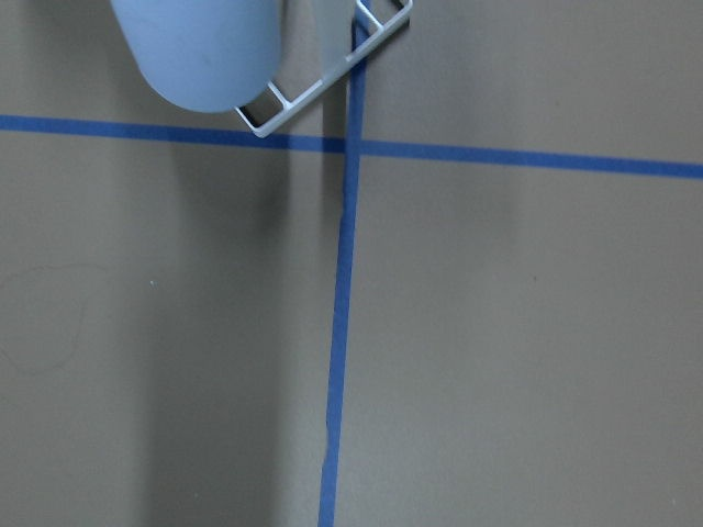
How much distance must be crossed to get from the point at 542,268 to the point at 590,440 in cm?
11.9

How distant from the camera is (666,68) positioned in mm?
341

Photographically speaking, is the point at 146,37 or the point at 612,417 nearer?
the point at 146,37

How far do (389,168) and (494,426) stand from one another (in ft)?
0.61

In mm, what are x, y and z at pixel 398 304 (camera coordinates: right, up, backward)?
(31, -29, -337)

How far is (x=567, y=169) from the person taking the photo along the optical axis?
34.0cm

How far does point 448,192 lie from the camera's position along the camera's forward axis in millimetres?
338

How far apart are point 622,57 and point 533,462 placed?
27.9cm

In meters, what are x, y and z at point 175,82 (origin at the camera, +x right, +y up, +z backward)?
(-0.086, 0.087, -0.246)

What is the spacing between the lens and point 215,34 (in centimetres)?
21.4

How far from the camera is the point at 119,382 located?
33.4 cm

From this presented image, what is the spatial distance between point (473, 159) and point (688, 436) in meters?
0.23

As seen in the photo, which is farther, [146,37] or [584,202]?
[584,202]

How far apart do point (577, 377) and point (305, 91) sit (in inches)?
10.33

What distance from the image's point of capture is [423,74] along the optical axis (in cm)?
33.9

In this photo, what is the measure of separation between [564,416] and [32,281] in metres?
0.36

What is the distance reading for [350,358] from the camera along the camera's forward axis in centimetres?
33.6

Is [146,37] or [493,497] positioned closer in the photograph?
[146,37]

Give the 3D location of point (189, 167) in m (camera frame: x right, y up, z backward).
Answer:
(-0.108, 0.063, -0.336)

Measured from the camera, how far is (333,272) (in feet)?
1.10

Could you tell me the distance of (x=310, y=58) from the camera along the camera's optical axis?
338mm
